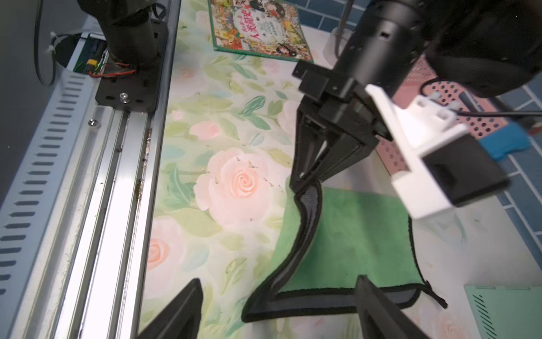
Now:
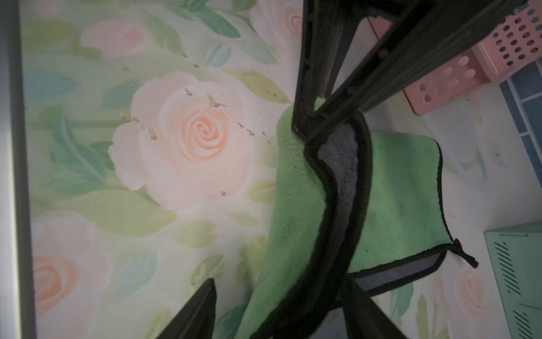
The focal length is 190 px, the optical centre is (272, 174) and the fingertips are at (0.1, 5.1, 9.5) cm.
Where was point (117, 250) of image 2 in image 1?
[189, 242]
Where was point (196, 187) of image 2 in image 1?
[236, 213]
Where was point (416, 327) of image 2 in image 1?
out of view
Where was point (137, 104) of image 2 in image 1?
[211, 164]
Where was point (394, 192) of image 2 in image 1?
[371, 236]
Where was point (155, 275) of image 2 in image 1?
[206, 262]
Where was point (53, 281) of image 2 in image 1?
[157, 253]
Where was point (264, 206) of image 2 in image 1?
[275, 231]
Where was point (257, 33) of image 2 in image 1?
[280, 127]
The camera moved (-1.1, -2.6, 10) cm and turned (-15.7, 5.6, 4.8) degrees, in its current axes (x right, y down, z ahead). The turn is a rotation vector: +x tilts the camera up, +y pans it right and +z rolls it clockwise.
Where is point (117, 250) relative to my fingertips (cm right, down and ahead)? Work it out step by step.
Same point in image 1: (189, 242)
Lens distortion: small
Corrected for the turn = (189, 242) rotated by (15.7, -5.6, -4.8) degrees = (176, 196)
Disparity in x = 176 - 117 = 59 px
Pixels from centre = 176 - 272 = -96 px
Depth = (focal length * move right - pixels from centre * move ahead) / disparity = (190 * (-1.1) - (-96) * 10) / 59 = (-209 - (-960)) / 59 = 751 / 59 = 12.7 cm
Right of the camera: about -10.4 cm
Down from the camera: about 4.7 cm
Offset = (right, down, depth) - fingertips = (-10.4, 4.7, 12.7) - (0.1, 5.1, 9.5) = (-10.5, -0.4, 3.2) cm
Between the fingers? no
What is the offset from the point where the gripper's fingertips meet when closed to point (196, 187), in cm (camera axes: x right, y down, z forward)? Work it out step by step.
Same point in image 1: (236, 213)
Lens distortion: small, but non-square pixels can throw off triangulation
Estimated depth: about 15.3 cm
Right of the camera = (x - centre x) * depth / focal length = (196 - 272) * 15.3 / 190 = -6.1 cm
Down from the camera = (y - centre y) * depth / focal length = (187 - 174) * 15.3 / 190 = 1.0 cm
Offset = (right, down, depth) - fingertips = (-6.1, 1.0, 15.3) - (0.1, 5.1, 9.5) = (-6.2, -4.1, 5.8) cm
Between the fingers? no
